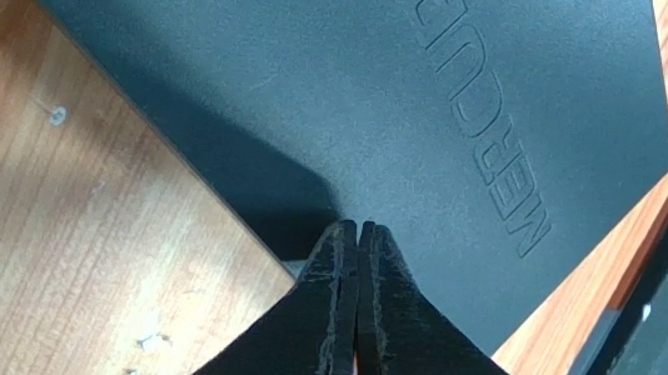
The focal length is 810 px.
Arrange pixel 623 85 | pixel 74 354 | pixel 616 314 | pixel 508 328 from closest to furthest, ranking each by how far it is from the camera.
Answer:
pixel 74 354
pixel 623 85
pixel 508 328
pixel 616 314

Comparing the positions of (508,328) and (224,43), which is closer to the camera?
(224,43)

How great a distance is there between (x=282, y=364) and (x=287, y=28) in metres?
0.06

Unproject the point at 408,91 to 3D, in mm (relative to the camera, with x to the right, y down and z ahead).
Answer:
(13, -17, 142)

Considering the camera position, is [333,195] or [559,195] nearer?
[333,195]

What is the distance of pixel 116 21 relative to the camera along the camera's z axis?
4.16 inches

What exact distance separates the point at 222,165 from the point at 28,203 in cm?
3.6

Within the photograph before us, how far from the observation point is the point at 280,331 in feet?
0.31

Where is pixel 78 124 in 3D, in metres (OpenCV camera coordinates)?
(-0.043, -0.011, 0.137)

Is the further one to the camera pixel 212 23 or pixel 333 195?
pixel 333 195

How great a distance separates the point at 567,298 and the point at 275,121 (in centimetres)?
19.8

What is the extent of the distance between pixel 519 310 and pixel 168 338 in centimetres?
8.6

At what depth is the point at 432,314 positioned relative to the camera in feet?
0.34

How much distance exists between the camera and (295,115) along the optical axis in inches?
5.14

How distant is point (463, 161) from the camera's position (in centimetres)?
16.1

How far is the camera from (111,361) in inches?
6.54

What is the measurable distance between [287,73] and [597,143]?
0.304 ft

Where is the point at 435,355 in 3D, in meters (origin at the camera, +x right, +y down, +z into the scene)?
(0.011, 0.018, 0.089)

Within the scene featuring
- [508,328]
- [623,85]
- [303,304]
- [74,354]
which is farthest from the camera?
[508,328]

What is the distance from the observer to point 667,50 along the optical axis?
0.26m

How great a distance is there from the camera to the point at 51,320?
15.2 cm

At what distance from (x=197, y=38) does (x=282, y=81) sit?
17mm

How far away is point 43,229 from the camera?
142 millimetres
